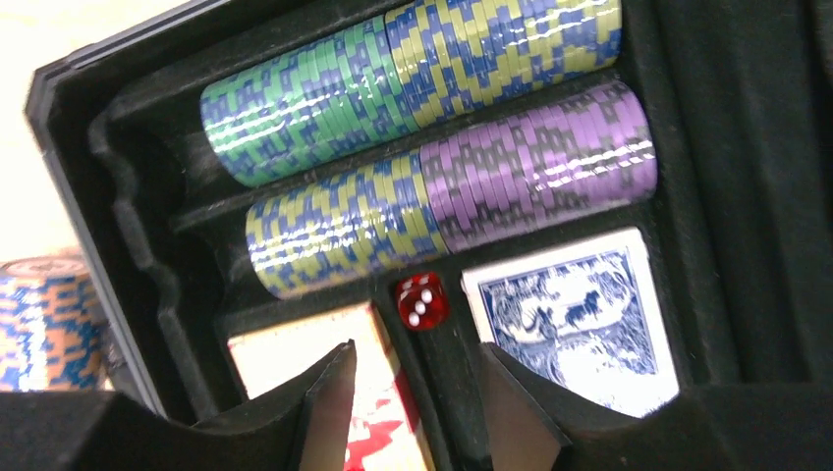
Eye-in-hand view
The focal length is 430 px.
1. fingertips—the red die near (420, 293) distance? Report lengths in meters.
0.024 m
